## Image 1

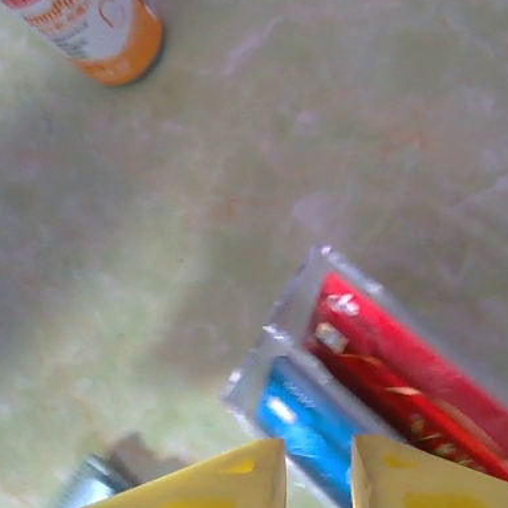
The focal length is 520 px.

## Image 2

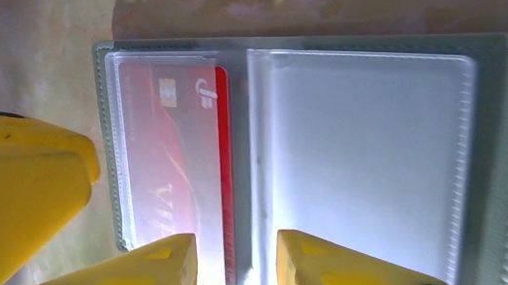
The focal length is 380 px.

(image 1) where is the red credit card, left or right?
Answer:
right
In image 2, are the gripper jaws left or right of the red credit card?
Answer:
right
